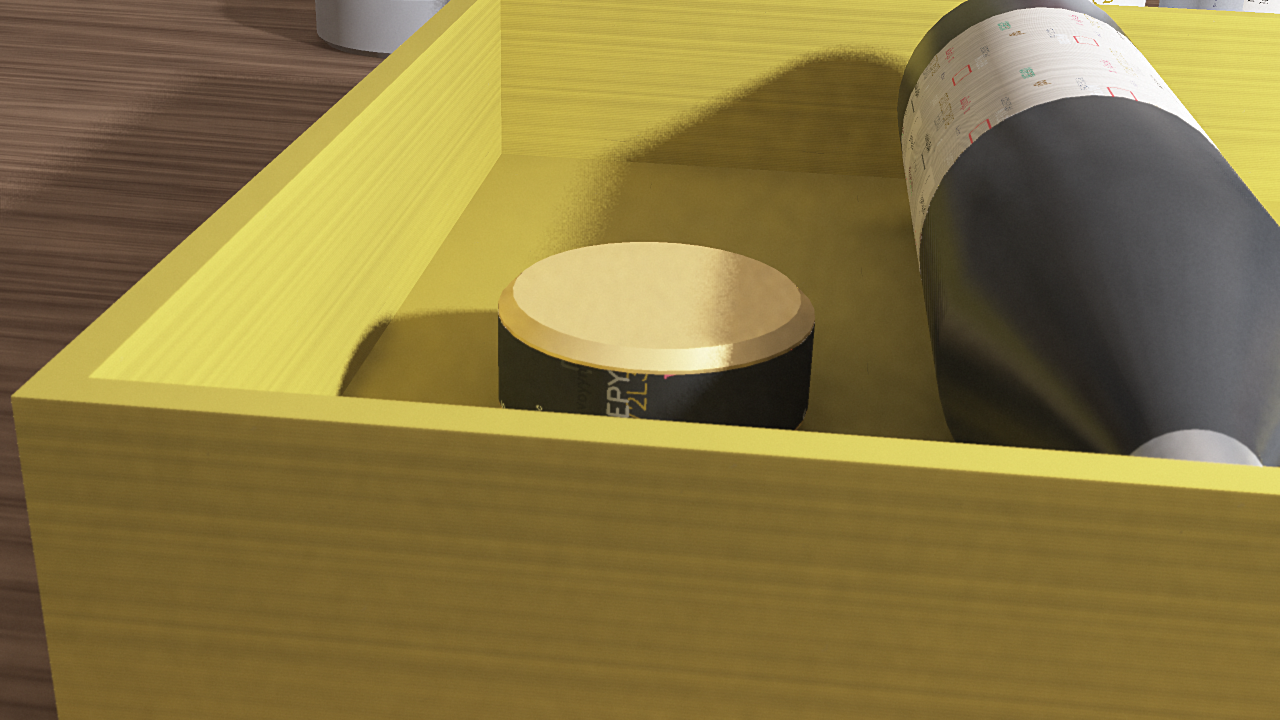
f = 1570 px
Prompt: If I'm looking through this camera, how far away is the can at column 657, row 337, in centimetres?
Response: 39.2 centimetres

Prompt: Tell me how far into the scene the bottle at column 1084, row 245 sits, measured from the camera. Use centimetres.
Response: 33.8 centimetres

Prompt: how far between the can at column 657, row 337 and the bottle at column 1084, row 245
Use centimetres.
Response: 10.8 centimetres

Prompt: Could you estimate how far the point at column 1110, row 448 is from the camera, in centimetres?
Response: 31.0 centimetres

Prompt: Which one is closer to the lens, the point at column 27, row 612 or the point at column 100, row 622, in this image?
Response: The point at column 100, row 622

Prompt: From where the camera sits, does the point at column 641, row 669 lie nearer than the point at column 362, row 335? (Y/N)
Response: Y

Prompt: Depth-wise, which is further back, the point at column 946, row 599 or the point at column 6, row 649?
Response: The point at column 6, row 649

